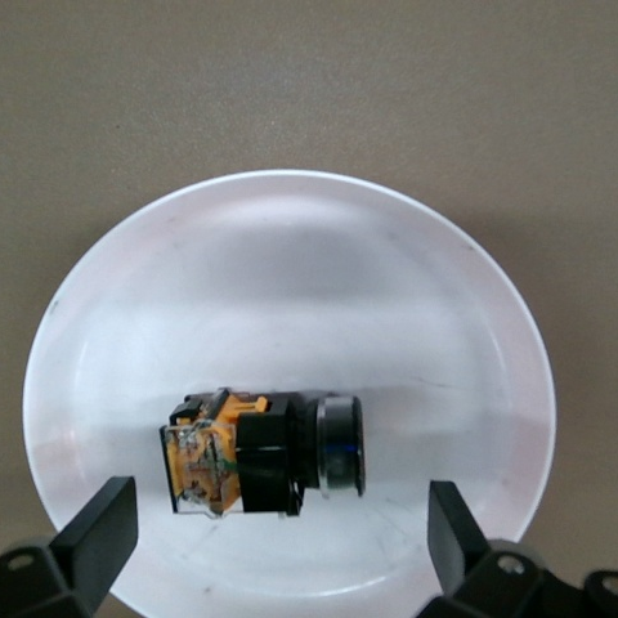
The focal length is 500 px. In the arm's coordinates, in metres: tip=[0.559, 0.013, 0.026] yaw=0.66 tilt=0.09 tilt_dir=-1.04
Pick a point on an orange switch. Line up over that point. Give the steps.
Orange switch: pixel (265, 453)
Where the gripper would land: (287, 492)
Gap right in the image ≈ -0.006 m
Gap up in the image ≈ 0.015 m
Image right, in the arm's axes = (cos(yaw), sin(yaw)) = (cos(0.66), sin(0.66)) = (0.790, 0.613)
Image up, in the arm's axes = (-sin(yaw), cos(yaw)) = (-0.613, 0.790)
Move = gap right * image right + gap up * image up = -0.006 * (0.790, 0.613) + 0.015 * (-0.613, 0.790) = (-0.014, 0.008) m
New position = tip + move = (0.559, 0.013) + (-0.014, 0.008) = (0.545, 0.021) m
Distance to move = sqrt((-0.014)^2 + 0.008^2) = 0.016 m
Lined up already (within 0.02 m)? 0.016 < 0.02, so yes
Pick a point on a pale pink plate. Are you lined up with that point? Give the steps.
Pale pink plate: pixel (291, 245)
Where the gripper would land: (287, 492)
Gap right in the image ≈ 0.002 m
Gap up in the image ≈ 0.079 m
Image right, in the arm's axes = (cos(yaw), sin(yaw)) = (cos(0.66), sin(0.66)) = (0.790, 0.613)
Image up, in the arm's axes = (-sin(yaw), cos(yaw)) = (-0.613, 0.790)
Move = gap right * image right + gap up * image up = 0.002 * (0.790, 0.613) + 0.079 * (-0.613, 0.790) = (-0.047, 0.064) m
New position = tip + move = (0.559, 0.013) + (-0.047, 0.064) = (0.512, 0.077) m
Distance to move = sqrt((-0.047)^2 + 0.064^2) = 0.079 m
Lined up (within 0.02 m)? 0.079 >= 0.02, so no
